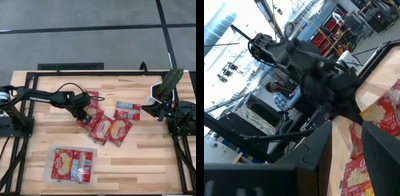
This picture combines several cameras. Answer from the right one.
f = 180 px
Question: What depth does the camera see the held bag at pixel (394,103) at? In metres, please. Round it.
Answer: Approx. 0.38m.

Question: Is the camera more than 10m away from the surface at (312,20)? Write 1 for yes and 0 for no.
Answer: 0

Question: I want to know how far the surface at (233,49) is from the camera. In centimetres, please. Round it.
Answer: Approx. 472cm.

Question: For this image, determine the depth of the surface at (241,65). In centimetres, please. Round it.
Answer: Approx. 483cm.

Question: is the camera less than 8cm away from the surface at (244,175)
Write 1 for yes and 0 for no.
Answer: 1

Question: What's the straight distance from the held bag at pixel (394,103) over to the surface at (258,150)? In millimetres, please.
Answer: Approx. 836mm.

